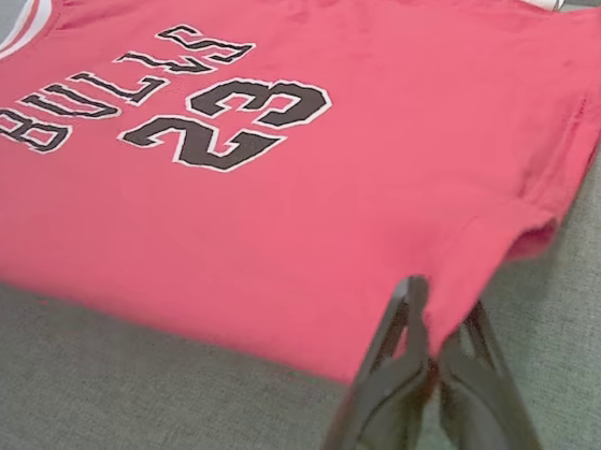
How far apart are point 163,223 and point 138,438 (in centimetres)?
8.6

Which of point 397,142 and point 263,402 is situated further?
point 397,142

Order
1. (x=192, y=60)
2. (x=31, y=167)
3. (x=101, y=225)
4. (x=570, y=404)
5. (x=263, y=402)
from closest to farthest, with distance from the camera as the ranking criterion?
(x=570, y=404)
(x=263, y=402)
(x=101, y=225)
(x=31, y=167)
(x=192, y=60)

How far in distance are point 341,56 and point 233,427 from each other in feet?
0.708

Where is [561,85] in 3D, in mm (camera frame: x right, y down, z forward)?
(135, -74, 258)

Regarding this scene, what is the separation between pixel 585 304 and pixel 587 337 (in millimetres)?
14

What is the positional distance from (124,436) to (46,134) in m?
0.167

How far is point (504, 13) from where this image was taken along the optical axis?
319mm

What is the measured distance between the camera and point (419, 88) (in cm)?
28.2

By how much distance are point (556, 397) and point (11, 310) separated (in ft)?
0.803

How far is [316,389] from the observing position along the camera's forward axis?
0.670 feet

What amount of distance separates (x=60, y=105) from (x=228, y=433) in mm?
215

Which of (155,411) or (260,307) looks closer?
(260,307)

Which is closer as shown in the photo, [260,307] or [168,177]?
[260,307]

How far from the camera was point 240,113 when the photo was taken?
0.975ft

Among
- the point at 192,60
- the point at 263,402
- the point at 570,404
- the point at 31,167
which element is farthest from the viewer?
the point at 192,60

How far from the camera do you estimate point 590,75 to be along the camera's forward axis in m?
0.262

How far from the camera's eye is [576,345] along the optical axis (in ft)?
0.593

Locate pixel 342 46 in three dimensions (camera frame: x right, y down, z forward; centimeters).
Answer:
(2.6, -10.8, 32.9)

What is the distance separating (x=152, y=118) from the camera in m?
0.307

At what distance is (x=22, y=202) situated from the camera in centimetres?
26.7

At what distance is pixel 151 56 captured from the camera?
1.179 feet

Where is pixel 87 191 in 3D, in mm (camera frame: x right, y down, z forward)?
(-93, -15, 267)
